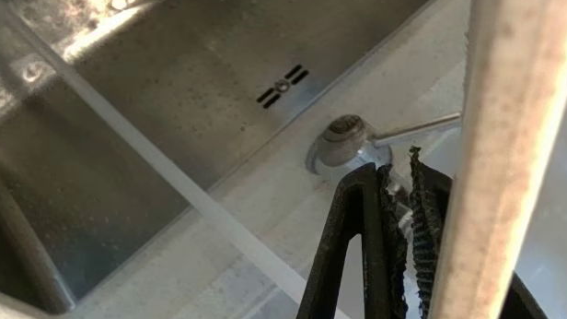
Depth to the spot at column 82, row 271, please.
~0.473 m.
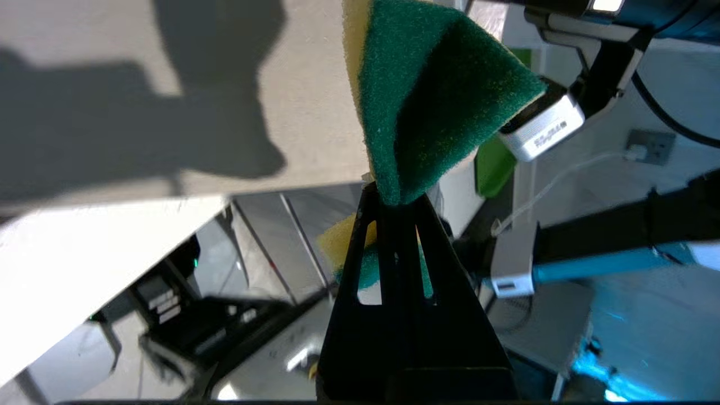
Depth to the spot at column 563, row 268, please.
~0.448 m.
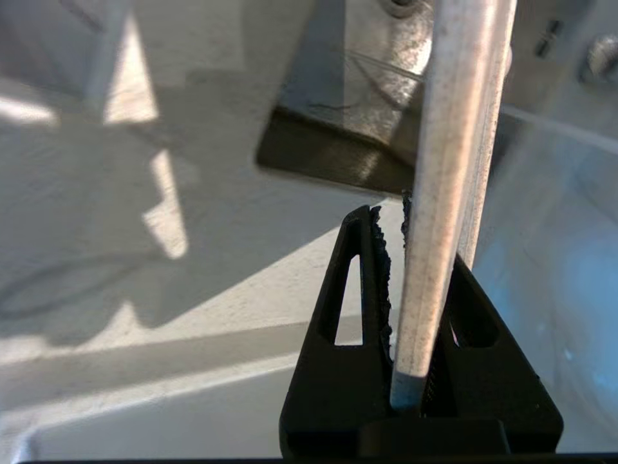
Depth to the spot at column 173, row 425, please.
~0.304 m.
